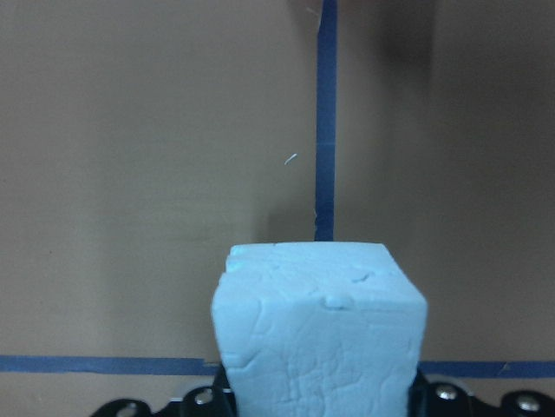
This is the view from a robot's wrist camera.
(1) The spot at pixel [16, 164] — depth?
(1) 0.210 metres
(2) 0.097 metres
(3) 0.455 metres
Solution: 1
(2) So how far away from us is the spot at pixel [208, 31] in this picture?
(1) 0.098 metres
(2) 0.201 metres
Solution: 2
(3) What's the distance between the spot at pixel [284, 233] and the spot at pixel [433, 307]?
(1) 0.059 metres
(2) 0.090 metres
Solution: 2
(4) What depth does the camera see the spot at pixel [284, 233] at?
(1) 0.404 metres
(2) 0.213 metres
Solution: 2
(5) Distance from the spot at pixel [248, 237] to the spot at pixel [140, 182]?
(1) 0.064 metres
(2) 0.033 metres
Solution: 1
(6) Could you estimate how far the spot at pixel [140, 182] is from the camera?
(1) 0.151 metres
(2) 0.295 metres
(3) 0.211 metres
Solution: 3
